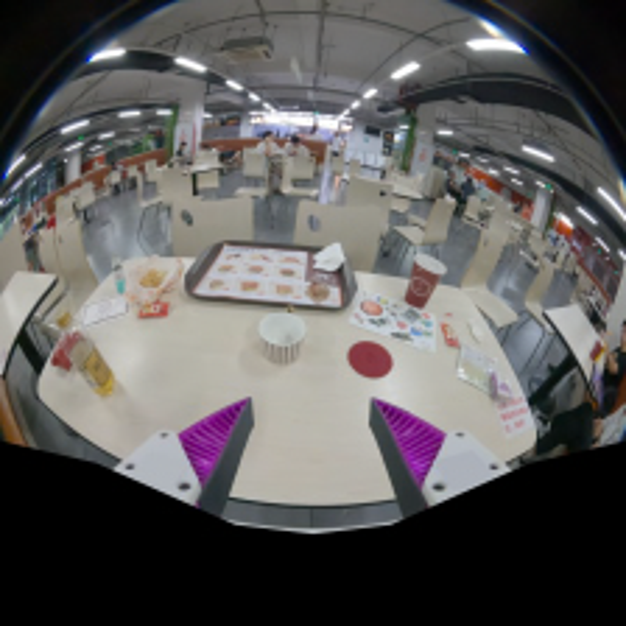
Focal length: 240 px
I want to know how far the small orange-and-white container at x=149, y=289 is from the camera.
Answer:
~47.4 centimetres
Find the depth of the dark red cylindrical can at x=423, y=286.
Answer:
~55.4 centimetres
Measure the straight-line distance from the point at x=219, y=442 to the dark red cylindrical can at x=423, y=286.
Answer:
~56.8 centimetres
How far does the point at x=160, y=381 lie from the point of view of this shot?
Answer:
~35.0 centimetres
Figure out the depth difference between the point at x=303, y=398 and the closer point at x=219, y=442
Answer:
~28.3 centimetres
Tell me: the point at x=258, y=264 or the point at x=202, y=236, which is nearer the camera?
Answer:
the point at x=258, y=264
